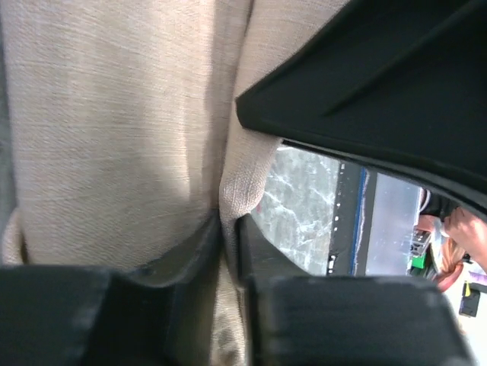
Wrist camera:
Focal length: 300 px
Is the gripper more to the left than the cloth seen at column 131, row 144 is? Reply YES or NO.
NO
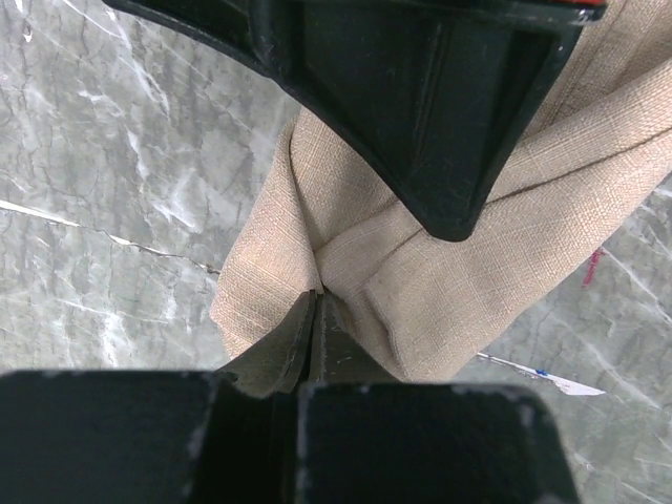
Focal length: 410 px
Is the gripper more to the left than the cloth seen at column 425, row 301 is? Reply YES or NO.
YES
